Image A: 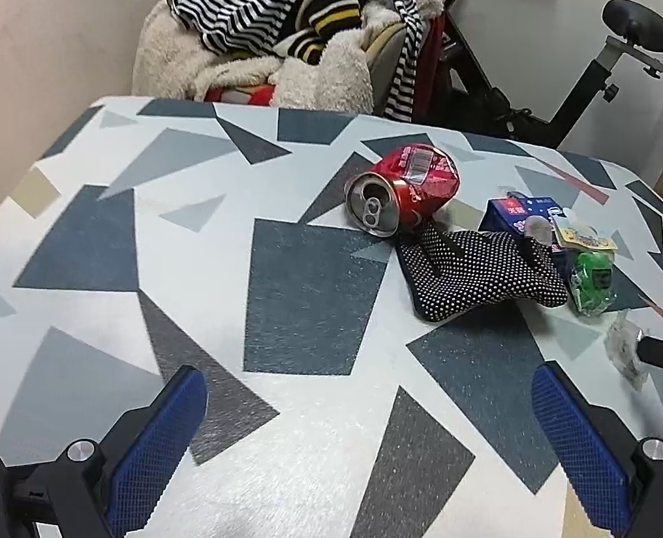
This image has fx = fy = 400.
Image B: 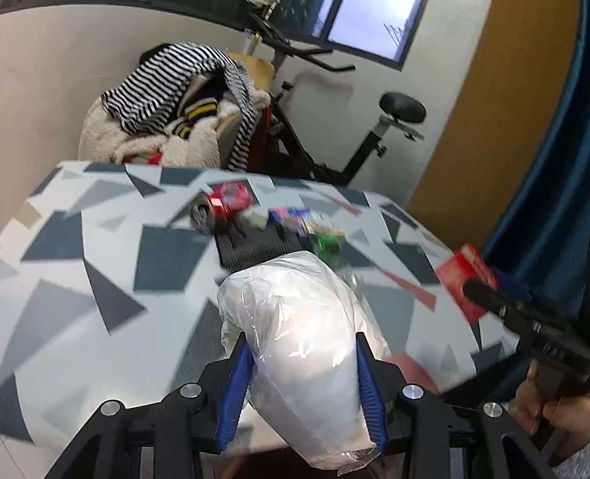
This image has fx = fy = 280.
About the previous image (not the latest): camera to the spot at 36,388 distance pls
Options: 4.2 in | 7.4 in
7.4 in
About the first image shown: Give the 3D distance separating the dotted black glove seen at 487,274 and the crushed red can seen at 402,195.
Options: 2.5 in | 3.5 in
3.5 in
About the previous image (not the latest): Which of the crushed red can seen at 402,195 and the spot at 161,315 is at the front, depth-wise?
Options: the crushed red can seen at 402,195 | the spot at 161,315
the spot at 161,315
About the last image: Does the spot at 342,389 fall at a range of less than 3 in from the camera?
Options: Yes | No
No
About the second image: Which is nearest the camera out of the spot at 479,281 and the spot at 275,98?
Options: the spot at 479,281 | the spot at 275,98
the spot at 479,281
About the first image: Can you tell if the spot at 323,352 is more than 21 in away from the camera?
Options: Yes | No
No
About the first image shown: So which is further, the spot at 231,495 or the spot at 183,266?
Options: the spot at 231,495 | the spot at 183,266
the spot at 183,266
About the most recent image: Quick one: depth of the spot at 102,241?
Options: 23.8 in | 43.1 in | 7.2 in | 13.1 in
13.1 in
